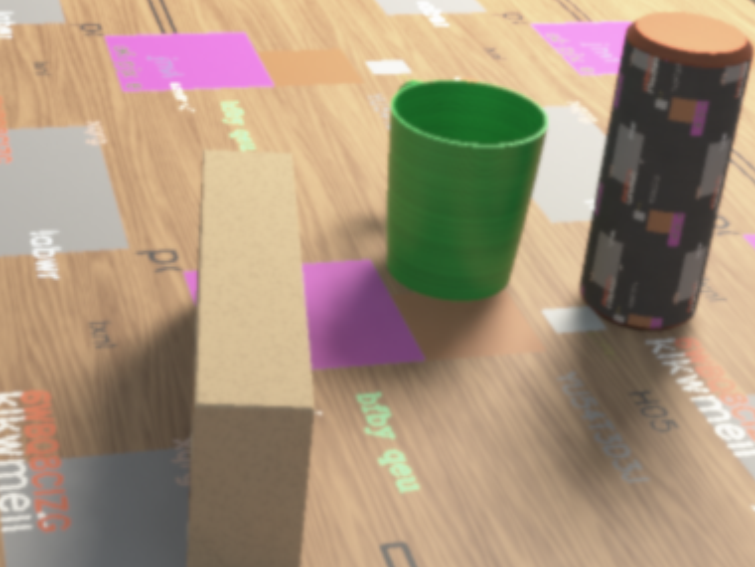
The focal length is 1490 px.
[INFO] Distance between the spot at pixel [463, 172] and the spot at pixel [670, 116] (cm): 8.9 centimetres
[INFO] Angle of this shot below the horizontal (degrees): 31°
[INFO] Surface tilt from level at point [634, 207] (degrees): 90°
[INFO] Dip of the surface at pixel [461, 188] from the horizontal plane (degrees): 86°
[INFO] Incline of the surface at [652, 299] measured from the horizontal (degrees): 90°
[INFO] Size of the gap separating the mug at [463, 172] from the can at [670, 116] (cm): 2.5 centimetres
